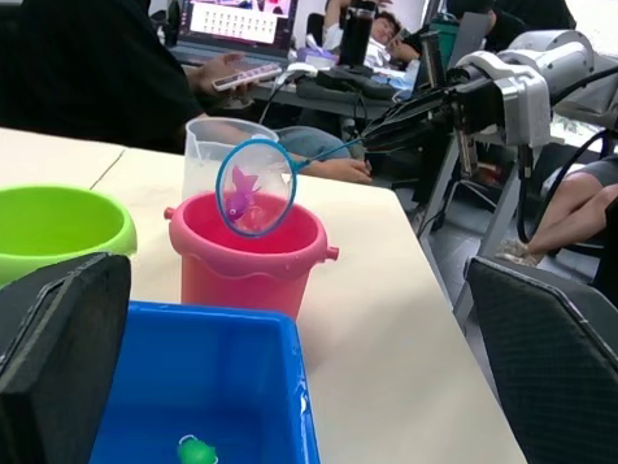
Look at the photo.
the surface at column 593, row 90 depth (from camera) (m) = 0.450
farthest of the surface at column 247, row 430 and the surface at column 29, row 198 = surface at column 29, row 198
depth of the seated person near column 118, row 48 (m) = 0.881
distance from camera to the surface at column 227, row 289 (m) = 0.346
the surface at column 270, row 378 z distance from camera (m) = 0.284
